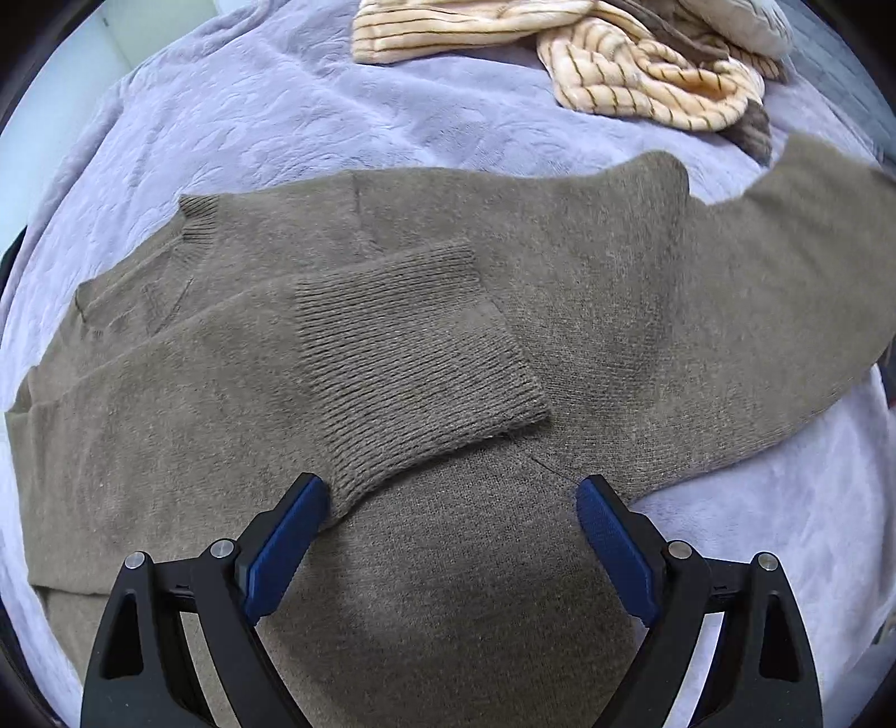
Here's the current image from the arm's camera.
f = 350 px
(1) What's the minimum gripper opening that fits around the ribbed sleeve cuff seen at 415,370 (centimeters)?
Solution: Approximately 7.9 cm
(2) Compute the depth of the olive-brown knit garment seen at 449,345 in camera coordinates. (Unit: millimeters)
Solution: Approximately 127 mm
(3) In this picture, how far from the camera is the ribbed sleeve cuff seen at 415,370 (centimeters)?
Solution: Approximately 12.4 cm
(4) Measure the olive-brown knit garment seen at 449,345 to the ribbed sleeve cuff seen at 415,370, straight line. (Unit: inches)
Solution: Approximately 0.6 in
